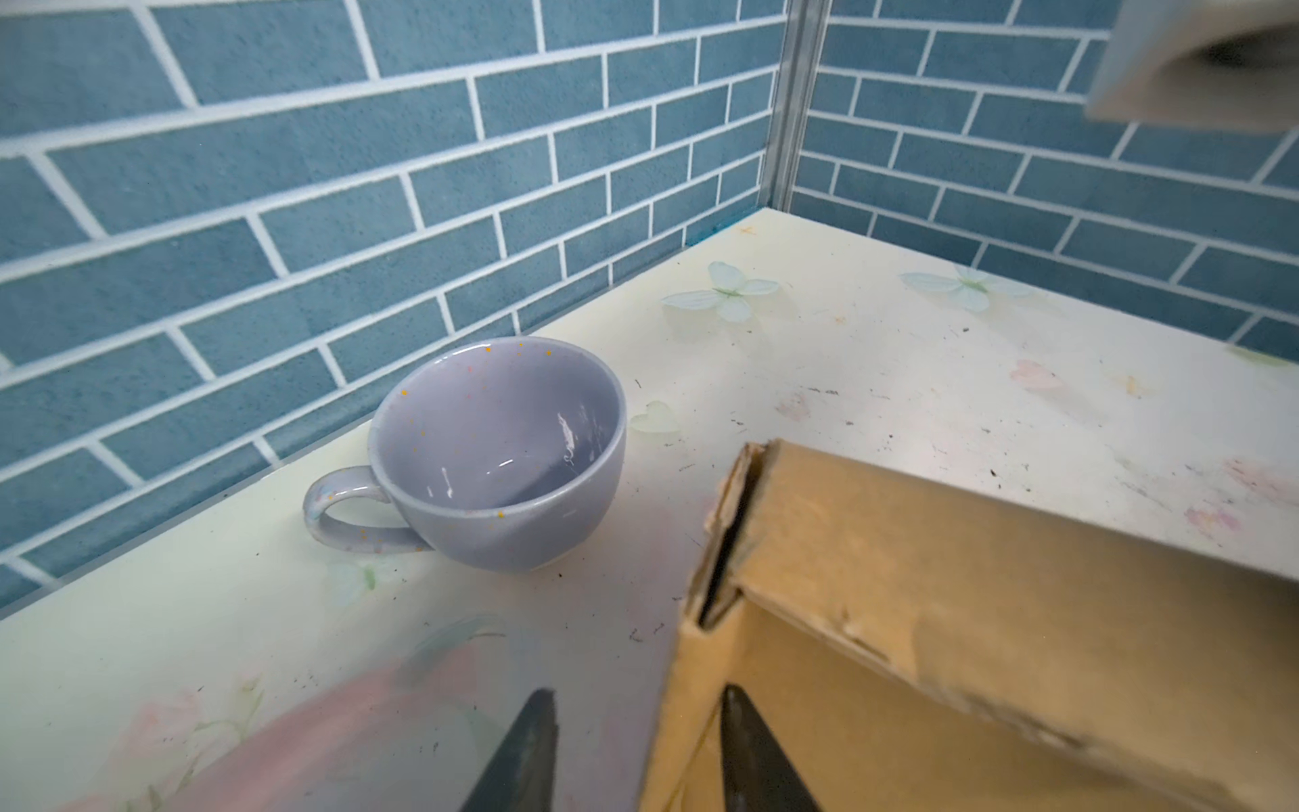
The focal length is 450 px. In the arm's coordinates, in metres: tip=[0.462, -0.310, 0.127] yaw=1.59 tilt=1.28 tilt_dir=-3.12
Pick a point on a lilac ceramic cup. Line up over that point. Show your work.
Lilac ceramic cup: pixel (498, 432)
Spot straight below the gripper: (639, 808)
Error right in the picture ≈ -0.084 m
Error up in the picture ≈ 0.169 m
Picture right, in the arm's axes = (cos(yaw), sin(yaw)) = (cos(1.59), sin(1.59)) = (-0.019, 1.000)
Picture up, in the arm's axes = (-sin(yaw), cos(yaw)) = (-1.000, -0.019)
Move = error right × picture right + error up × picture up = -0.084 × (-0.019, 1.000) + 0.169 × (-1.000, -0.019) = (-0.167, -0.087) m
New position = tip + move = (0.462, -0.310) + (-0.167, -0.087) = (0.295, -0.397) m
Distance to move = √((-0.167)² + (-0.087)²) = 0.188 m
Lined up already (within 0.02 m)? 0.188 ≥ 0.02, so no
